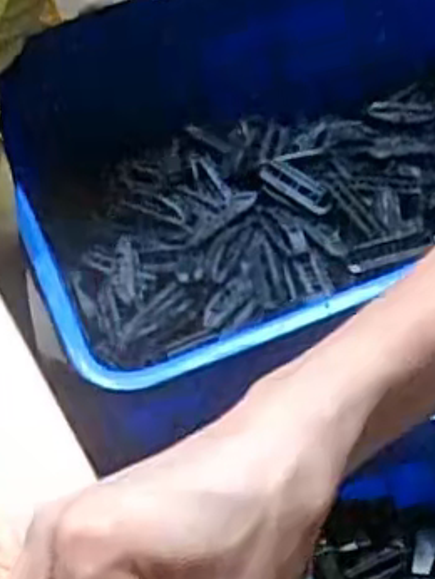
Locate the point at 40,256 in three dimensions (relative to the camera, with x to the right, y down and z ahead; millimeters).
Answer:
(-136, -25, 735)

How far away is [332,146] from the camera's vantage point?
898mm

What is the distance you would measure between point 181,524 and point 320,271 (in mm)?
547

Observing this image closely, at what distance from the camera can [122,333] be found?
0.774 meters

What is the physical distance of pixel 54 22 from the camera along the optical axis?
92.8 centimetres

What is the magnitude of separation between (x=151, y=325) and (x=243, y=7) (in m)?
0.390

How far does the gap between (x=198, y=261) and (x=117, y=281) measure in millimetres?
69

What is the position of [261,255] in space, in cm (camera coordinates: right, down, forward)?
(3.6, -2.7, 79.4)

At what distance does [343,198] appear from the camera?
819mm

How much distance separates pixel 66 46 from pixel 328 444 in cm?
74.7

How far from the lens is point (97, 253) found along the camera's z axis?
0.824 m

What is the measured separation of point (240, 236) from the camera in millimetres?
811

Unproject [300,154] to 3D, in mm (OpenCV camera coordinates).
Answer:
(72, -118, 869)

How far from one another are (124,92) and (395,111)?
0.931ft

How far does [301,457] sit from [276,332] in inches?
17.55

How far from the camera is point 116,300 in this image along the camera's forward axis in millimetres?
793

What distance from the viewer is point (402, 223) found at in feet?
2.701

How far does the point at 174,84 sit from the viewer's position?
1025 millimetres
